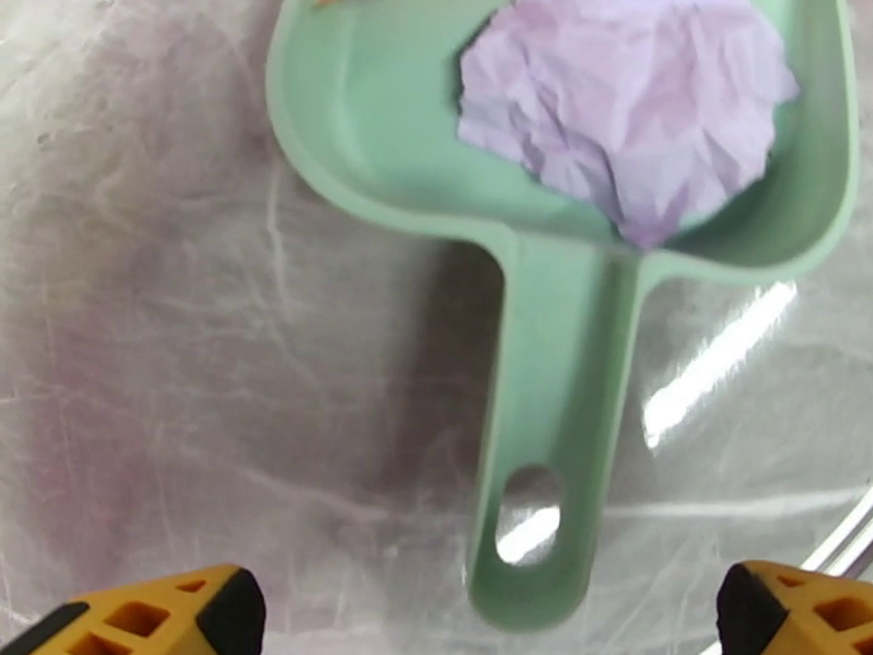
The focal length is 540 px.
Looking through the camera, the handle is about 10 centimeters away.
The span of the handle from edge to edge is 3 centimeters.
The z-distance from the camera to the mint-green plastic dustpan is 12 centimeters.
